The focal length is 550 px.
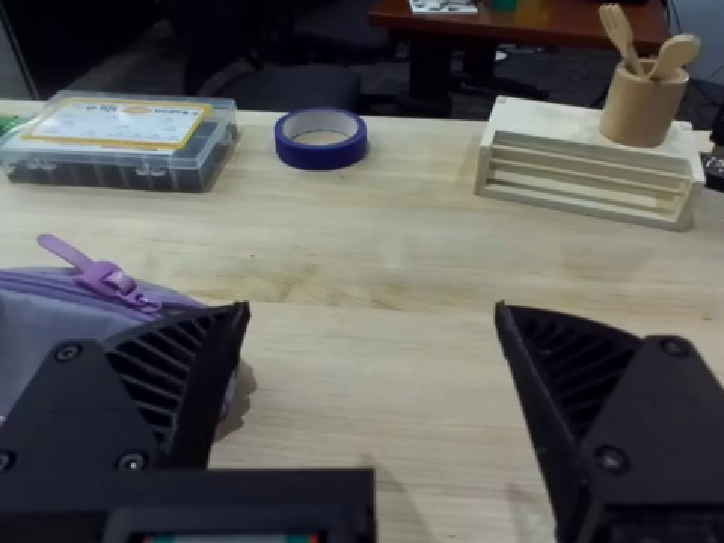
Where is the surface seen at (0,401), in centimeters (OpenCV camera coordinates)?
(-19.4, 7.0, 29.8)

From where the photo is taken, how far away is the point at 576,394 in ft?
0.431

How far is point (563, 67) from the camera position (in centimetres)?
306.5

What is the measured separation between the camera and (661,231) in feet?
1.564

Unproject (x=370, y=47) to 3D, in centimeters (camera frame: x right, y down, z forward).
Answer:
(3.2, -84.8, 207.4)

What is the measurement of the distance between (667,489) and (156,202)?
18.98 inches

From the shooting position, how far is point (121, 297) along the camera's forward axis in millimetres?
272

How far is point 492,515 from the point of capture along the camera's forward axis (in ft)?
0.956

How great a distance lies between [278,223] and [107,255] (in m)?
0.139

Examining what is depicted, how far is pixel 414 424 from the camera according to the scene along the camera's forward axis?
1.089 ft

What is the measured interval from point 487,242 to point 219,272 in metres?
0.221

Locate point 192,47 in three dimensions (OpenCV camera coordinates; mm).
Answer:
(-479, -634, 1555)

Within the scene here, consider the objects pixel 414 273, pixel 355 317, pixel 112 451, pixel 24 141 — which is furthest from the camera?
pixel 24 141

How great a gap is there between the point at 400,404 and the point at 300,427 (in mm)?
62

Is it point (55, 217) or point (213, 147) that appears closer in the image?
point (55, 217)

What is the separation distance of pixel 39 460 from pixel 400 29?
4.468ft

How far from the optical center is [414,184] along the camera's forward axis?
53.0 cm

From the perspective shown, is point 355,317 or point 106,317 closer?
point 106,317

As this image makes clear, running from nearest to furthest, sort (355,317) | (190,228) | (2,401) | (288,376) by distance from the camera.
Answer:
(2,401) < (288,376) < (355,317) < (190,228)

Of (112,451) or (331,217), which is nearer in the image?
(112,451)

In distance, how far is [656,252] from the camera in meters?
0.455

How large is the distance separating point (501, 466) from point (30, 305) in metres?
0.263

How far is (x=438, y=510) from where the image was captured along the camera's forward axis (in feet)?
0.963
